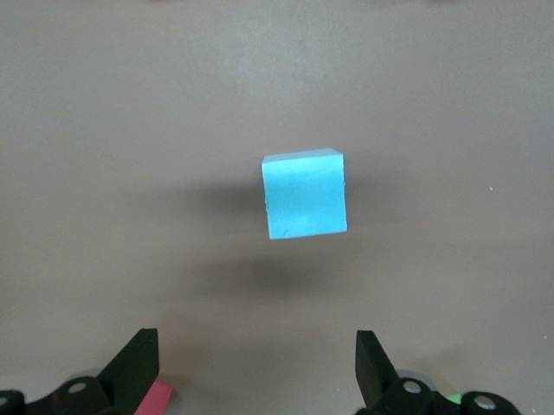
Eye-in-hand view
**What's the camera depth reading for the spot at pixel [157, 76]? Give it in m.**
roughly 0.284 metres

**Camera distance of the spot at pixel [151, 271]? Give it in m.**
roughly 0.329 metres

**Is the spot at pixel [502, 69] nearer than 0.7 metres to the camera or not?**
yes

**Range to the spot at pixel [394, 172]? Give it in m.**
roughly 0.311 metres

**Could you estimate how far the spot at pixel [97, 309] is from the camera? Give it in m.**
roughly 0.339 metres

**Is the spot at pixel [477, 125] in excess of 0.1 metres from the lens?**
yes

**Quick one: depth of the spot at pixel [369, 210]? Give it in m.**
roughly 0.319 metres

